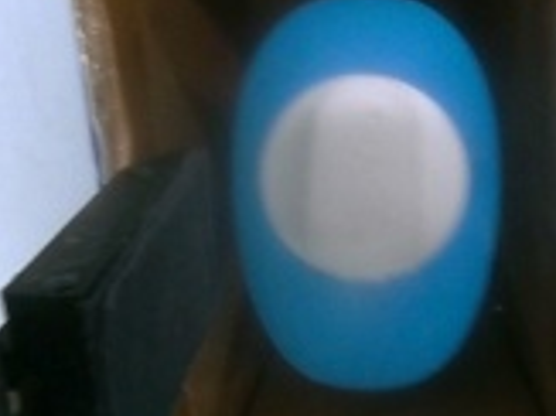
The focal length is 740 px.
Camera distance of the blue bottle seen at (370, 192)?
[a] 123 mm [b] 32 mm [c] 17 mm [d] 63 mm
[a] 123 mm
What is the direct line distance between pixel (335, 250) and the blue bottle seen at (370, 192)? No need to be exact.
12 mm
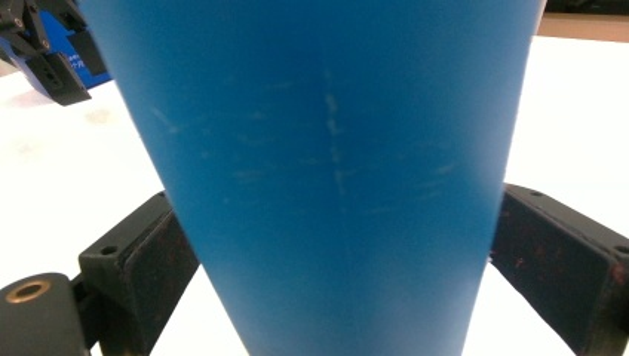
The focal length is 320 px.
Camera distance of the bottle seen at (334, 111)?
[a] 13 mm [b] 26 mm
[b] 26 mm
What is the direct line distance between pixel (205, 117) and the bottle seen at (334, 111)?
[a] 42 mm [b] 11 mm [c] 22 mm [d] 82 mm
[b] 11 mm
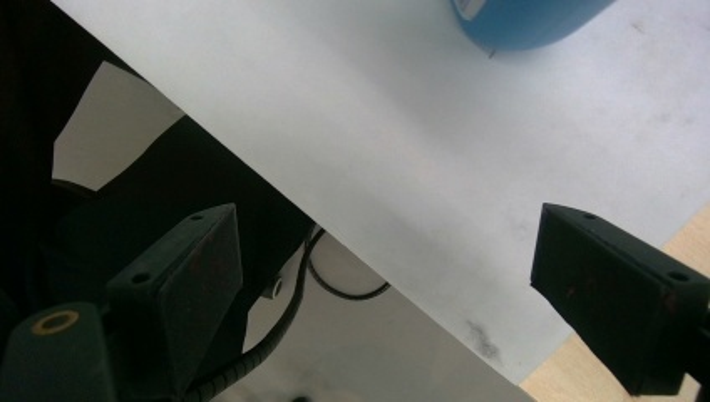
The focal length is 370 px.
Camera distance of the bottle seen at (526, 19)?
[a] 155 mm [b] 110 mm
[b] 110 mm
What is the direct line distance between the bottle seen at (526, 19) and pixel (680, 372)?
[a] 31 mm [b] 97 mm [c] 55 mm [d] 173 mm
[b] 97 mm
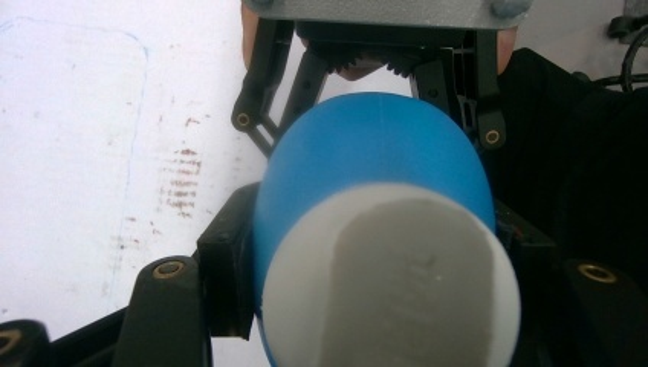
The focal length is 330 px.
Camera distance of pixel (575, 74)?
[a] 1458 mm [b] 981 mm
[b] 981 mm
What is the direct line distance between pixel (564, 156) and the white cap seen at (390, 282)?
[a] 155 mm [b] 263 mm [c] 445 mm [d] 91 mm
[c] 445 mm
